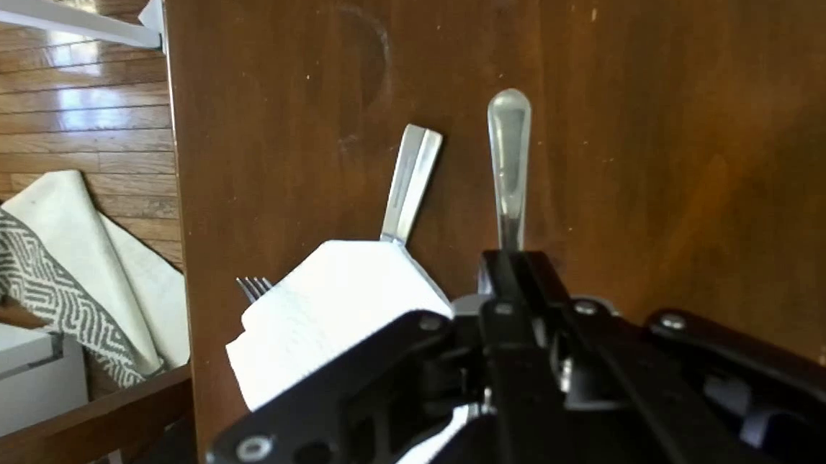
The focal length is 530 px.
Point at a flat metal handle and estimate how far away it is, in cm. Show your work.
Pixel: (409, 185)
Opposite edges: (395, 242), (425, 128)
Span in pixels = √((425 - 395)² + (242 - 128)²) = 118 px
Physical span ≈ 5.7 cm
Distance = focal length · physical span / span in pixels = 530 · 5.7 / 118 = 25.6 cm
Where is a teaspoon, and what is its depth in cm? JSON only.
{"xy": [509, 156], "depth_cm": 16.8}
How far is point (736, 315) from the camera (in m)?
0.21
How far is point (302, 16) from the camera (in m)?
0.26
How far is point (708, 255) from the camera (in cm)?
21.0
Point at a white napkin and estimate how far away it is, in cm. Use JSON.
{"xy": [345, 295], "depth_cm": 26.3}
